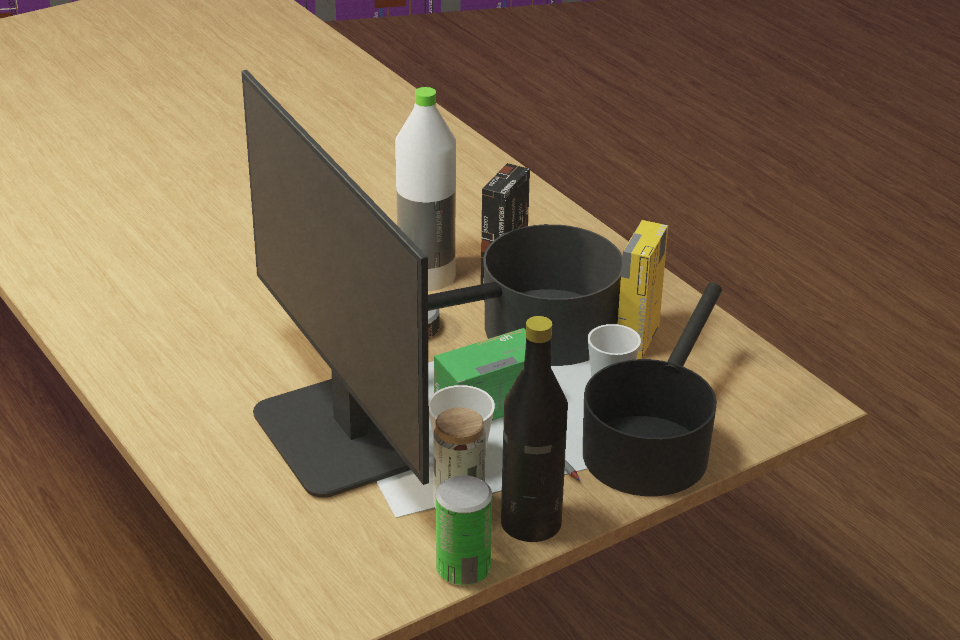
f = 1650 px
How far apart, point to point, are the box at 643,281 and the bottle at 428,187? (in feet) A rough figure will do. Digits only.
1

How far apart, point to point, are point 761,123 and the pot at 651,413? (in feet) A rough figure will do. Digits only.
7

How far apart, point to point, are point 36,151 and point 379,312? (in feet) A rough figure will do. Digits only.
4

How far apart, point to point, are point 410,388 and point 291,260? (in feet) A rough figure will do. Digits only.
1

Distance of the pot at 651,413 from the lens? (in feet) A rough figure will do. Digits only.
7

